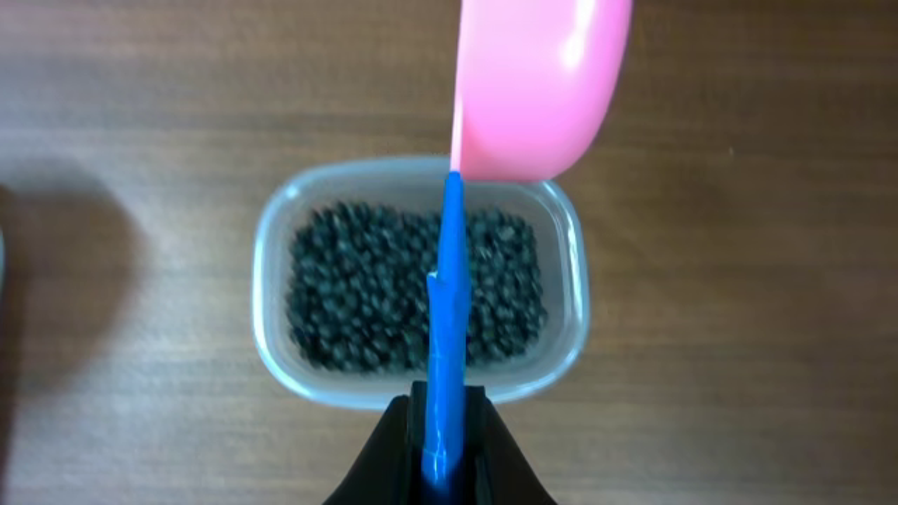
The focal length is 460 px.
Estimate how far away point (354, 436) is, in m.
0.270
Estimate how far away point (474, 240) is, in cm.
26.3
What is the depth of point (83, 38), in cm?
31.2
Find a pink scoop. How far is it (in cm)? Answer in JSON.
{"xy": [540, 46], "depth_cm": 10.6}
